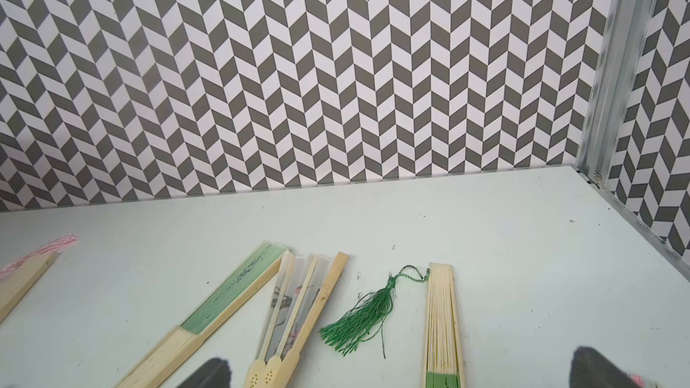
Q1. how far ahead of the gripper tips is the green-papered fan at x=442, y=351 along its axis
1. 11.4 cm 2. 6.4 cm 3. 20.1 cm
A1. 1

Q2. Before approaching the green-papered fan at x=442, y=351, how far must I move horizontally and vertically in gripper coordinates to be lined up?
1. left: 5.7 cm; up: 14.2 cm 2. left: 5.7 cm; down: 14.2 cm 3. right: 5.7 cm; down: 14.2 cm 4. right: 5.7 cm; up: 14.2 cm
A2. 3

